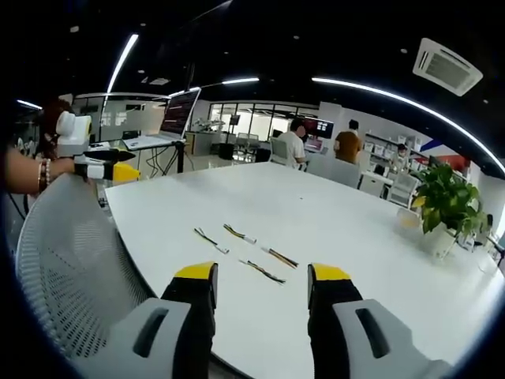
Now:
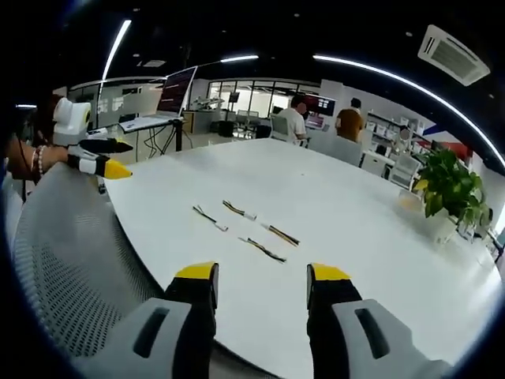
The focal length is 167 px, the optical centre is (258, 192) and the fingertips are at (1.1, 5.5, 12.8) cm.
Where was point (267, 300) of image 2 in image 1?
[266, 318]
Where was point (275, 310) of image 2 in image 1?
[274, 328]
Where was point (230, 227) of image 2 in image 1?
[231, 249]
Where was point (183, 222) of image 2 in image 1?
[183, 243]
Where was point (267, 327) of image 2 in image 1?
[265, 343]
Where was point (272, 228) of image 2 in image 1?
[271, 251]
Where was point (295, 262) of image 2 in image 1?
[294, 282]
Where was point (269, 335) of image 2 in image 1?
[267, 350]
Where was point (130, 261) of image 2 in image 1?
[131, 277]
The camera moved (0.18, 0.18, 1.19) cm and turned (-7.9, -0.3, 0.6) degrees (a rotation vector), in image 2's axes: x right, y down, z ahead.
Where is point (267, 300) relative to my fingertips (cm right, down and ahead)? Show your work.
Same point in image 1: (266, 318)
Lens distortion: too large to triangulate
Estimated depth ≈ 18.9 cm
Right of the camera ≈ 1.1 cm
Down from the camera ≈ 14.4 cm
Offset = (right, down, depth) - fingertips = (1.1, 14.4, 18.9) - (1.1, 5.5, 12.8) = (0.0, 8.9, 6.1) cm
Would the fingertips close on that exact spot? no
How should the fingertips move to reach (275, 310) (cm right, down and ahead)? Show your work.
Same point in image 1: (274, 328)
Lens distortion: too large to triangulate
Estimated depth ≈ 17.6 cm
Right of the camera ≈ 2.2 cm
Down from the camera ≈ 15.3 cm
Offset = (right, down, depth) - fingertips = (2.2, 15.3, 17.6) - (1.1, 5.5, 12.8) = (1.1, 9.8, 4.8) cm
Would the fingertips close on that exact spot? no
